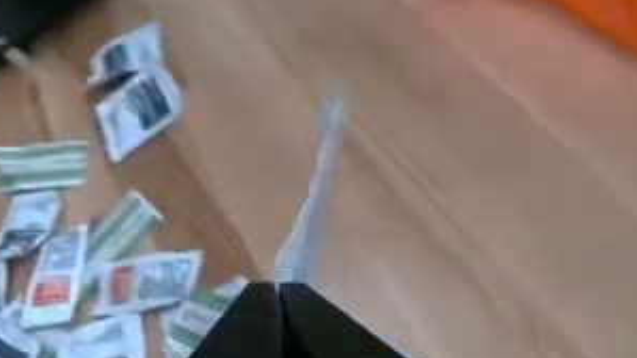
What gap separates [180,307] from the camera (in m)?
0.32

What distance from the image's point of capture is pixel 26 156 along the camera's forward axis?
43.5cm

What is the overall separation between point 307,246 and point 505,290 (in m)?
0.09

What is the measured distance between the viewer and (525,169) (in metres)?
0.29

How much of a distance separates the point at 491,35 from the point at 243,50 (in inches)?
5.66

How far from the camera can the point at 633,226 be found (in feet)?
0.87

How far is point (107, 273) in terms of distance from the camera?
354 millimetres

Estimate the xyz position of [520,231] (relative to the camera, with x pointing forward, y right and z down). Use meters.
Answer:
(0.281, 0.077, 0.020)

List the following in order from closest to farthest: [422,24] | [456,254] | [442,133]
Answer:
[456,254], [442,133], [422,24]

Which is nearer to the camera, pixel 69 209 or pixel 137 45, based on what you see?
pixel 69 209

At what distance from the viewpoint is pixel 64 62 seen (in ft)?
1.61

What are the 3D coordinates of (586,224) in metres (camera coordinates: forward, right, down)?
(0.271, 0.098, 0.017)

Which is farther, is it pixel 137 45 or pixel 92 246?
pixel 137 45

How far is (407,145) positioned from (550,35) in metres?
0.08

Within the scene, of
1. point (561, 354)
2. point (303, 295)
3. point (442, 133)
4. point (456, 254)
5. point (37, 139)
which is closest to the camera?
point (303, 295)

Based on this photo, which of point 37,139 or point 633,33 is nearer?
point 633,33

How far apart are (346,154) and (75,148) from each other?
7.46 inches

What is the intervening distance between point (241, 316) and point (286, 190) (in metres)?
0.25

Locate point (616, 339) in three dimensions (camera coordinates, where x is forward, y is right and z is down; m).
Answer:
(0.246, 0.098, 0.054)

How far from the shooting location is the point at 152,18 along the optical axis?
47.2cm

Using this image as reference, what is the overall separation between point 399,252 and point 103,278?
0.16 metres

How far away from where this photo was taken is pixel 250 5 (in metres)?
0.43

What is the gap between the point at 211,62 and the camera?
0.42 meters
